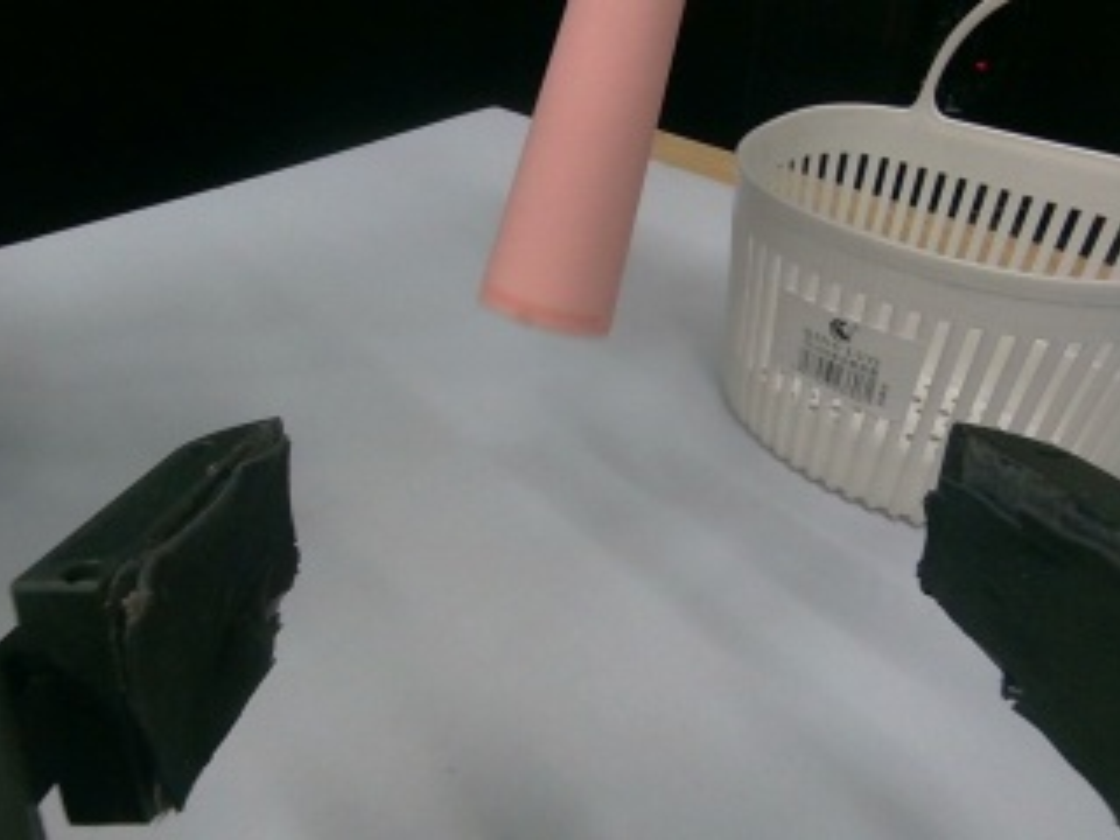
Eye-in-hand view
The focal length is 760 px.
Which of these is closer to the viewer: the basket located at x=992, y=278 or the small sticker located at x=862, y=362? Answer in JSON. -> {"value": "basket"}
Along whichever side is longest, how long is the small sticker located at x=862, y=362 in millimeters? Answer in JSON. -> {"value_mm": 46}
